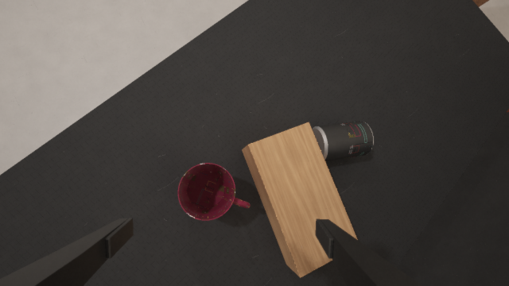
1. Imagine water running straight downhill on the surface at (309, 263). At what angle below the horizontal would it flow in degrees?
0 degrees
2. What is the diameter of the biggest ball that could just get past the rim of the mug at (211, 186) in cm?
8.4 centimetres
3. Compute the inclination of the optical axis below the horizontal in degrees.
75 degrees
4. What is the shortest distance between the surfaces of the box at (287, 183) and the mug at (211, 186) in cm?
3.4 centimetres
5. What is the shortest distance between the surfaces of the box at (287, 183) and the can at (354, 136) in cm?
0.7 centimetres
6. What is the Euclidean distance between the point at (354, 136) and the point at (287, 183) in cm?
16.6 centimetres
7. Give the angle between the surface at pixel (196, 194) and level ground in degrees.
0 degrees
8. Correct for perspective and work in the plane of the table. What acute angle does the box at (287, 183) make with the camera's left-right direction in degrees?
68 degrees
